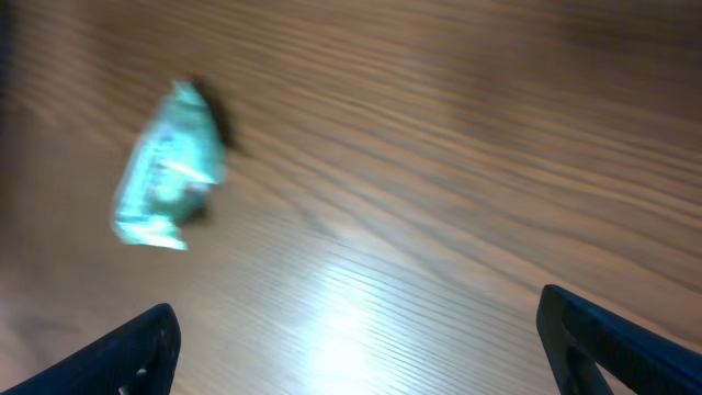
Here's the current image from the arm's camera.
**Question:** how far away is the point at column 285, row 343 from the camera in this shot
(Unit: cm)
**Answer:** 26.4 cm

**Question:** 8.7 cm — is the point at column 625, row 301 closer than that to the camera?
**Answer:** Nope

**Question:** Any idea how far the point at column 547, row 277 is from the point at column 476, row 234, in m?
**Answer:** 0.046 m

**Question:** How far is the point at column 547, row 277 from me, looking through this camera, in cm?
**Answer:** 20.3 cm

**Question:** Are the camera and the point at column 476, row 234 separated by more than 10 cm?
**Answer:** Yep

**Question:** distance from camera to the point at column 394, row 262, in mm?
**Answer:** 231 mm

